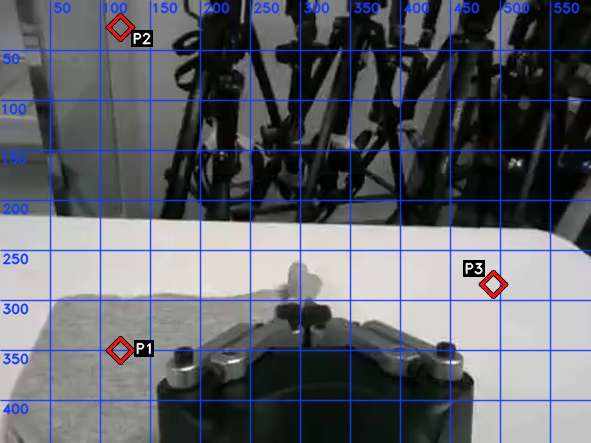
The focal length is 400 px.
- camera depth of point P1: 18.8 centimeters
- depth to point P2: 103.0 centimeters
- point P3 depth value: 26.3 centimeters
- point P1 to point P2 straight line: 107.9 centimeters
